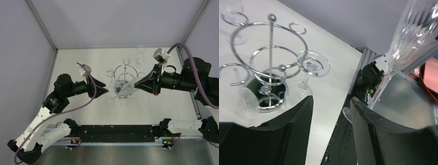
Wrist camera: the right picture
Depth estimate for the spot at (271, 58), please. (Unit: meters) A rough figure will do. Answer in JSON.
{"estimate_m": 0.31}
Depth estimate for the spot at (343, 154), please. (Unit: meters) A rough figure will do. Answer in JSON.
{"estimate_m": 0.45}
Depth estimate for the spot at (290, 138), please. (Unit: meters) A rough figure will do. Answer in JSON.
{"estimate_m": 0.07}
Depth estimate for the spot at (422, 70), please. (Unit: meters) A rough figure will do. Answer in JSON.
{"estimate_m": 0.86}
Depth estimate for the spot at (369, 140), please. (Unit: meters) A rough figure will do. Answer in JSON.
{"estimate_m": 0.07}
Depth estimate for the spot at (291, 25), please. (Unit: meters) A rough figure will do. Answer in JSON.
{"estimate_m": 0.69}
